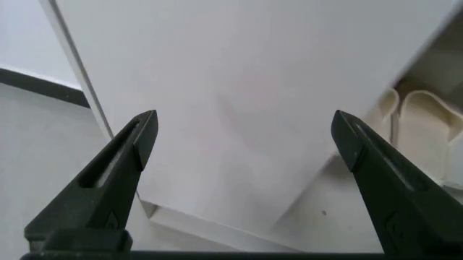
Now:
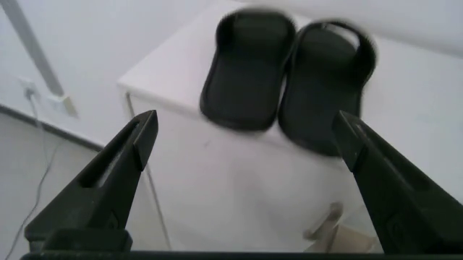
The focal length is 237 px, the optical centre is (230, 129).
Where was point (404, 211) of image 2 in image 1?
on the gripper
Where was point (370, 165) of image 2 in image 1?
on the gripper
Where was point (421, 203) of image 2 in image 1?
on the gripper
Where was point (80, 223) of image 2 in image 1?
on the gripper
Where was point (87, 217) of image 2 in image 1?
on the gripper
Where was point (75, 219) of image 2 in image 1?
on the gripper
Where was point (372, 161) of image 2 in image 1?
on the gripper
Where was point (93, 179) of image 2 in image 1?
on the gripper
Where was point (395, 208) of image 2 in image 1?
on the gripper
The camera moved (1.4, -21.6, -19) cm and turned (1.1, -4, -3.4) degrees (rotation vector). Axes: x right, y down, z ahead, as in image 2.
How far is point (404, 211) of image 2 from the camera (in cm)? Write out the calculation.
Same point in image 1: it moves with the camera, so can't triangulate
Depth ≈ 7.4 cm
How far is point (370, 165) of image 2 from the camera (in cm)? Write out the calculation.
Same point in image 1: it moves with the camera, so can't triangulate
Depth ≈ 9.3 cm
